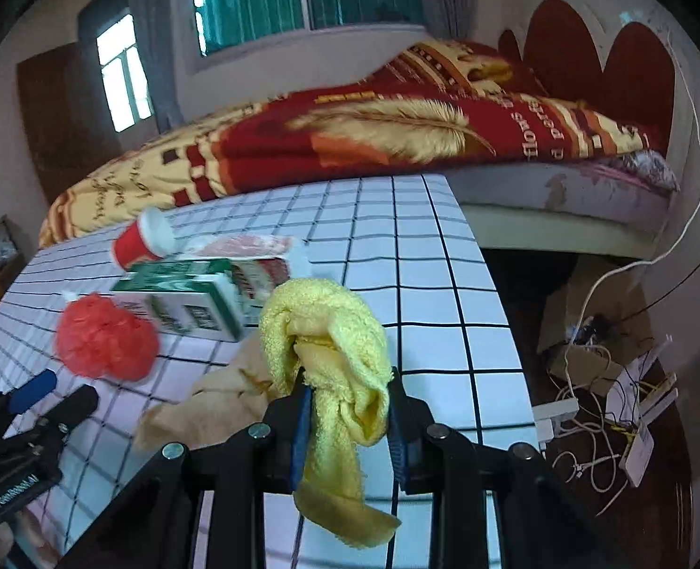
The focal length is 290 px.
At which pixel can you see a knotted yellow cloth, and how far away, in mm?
(328, 335), 112 mm

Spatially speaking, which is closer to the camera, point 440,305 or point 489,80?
point 440,305

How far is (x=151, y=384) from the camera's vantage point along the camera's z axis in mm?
180

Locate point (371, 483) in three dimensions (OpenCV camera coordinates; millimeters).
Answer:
(11, 100, 121)

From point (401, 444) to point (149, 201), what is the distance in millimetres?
632

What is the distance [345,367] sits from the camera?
107mm

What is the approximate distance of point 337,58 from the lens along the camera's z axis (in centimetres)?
140.6

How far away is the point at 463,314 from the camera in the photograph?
0.199 metres

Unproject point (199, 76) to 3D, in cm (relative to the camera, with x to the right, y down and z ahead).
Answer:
(-105.5, -151.0, 145.1)

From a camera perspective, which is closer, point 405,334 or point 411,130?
point 405,334

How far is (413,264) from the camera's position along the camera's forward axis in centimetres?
24.8

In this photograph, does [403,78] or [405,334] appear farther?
[403,78]

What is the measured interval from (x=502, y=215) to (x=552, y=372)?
0.408m

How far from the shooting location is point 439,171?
428mm

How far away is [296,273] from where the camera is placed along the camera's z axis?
0.670 feet

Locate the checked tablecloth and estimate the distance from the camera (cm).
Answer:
[436,307], 20.8 cm

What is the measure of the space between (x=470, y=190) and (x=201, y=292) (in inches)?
18.09

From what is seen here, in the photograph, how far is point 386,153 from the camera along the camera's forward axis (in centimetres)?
41.0

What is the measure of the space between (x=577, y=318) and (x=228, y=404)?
2.919 ft
